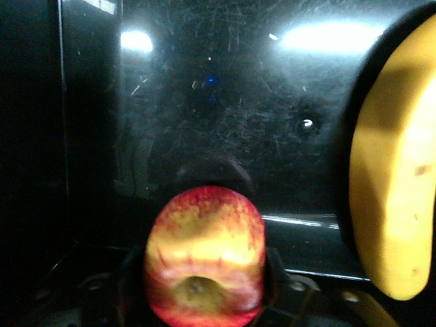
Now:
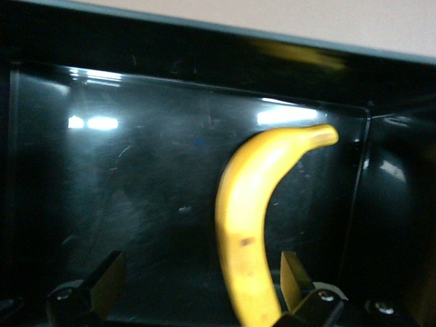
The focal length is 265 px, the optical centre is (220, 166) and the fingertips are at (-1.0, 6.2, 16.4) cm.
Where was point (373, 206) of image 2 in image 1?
out of view
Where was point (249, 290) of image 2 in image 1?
[407, 237]
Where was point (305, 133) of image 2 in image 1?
out of view
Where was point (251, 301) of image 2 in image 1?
[404, 250]
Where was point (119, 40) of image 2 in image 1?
out of view
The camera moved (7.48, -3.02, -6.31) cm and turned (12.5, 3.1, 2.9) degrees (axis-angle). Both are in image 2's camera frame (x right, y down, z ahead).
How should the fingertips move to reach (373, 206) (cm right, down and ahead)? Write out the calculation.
Match in image 1: out of view, so can't triangulate
Estimated depth ≈ 21.7 cm
Right of the camera ≈ 12.7 cm
Down from the camera ≈ 3.3 cm
From the fingertips = (right, down, depth) - fingertips = (12.7, 3.3, 21.7) - (-1.0, 6.2, 16.4) = (13.7, -2.9, 5.3) cm
Between the fingers? no
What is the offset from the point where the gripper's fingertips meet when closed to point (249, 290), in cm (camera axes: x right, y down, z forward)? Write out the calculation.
Match in image 1: (407, 237)
Lens distortion: small
Corrected for the turn = (407, 237) rotated by (-12.5, -3.1, -2.9) degrees = (405, 290)
Parallax in x = 405 - 249 = 156 px
Pixels from centre = 405 - 220 = 185 px
Depth = (focal length * move right - pixels from centre * move ahead) / parallax = (265 * 7.48 - 185 * (-6.31)) / 156 = (1982.2 - (-1167.35)) / 156 = 3149.55 / 156 = 20.2 cm
Right of the camera = (x - centre x) * depth / focal length = (249 - 220) * 20.2 / 265 = 2.2 cm
Down from the camera = (y - centre y) * depth / focal length = (290 - 166) * 20.2 / 265 = 9.5 cm
From the fingertips = (right, down, depth) - fingertips = (2.2, 9.5, 20.2) - (-1.0, 6.2, 16.4) = (3.2, 3.3, 3.8) cm
Between the fingers? no
